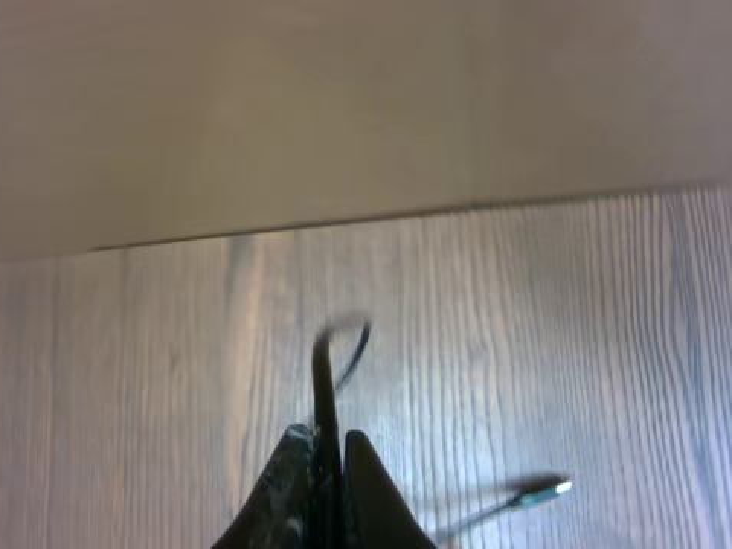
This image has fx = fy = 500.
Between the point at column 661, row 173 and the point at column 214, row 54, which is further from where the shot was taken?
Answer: the point at column 661, row 173
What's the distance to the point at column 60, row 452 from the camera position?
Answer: 48.4 cm
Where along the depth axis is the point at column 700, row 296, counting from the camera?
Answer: 38.2 cm
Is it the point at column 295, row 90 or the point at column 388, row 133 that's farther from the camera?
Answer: the point at column 388, row 133
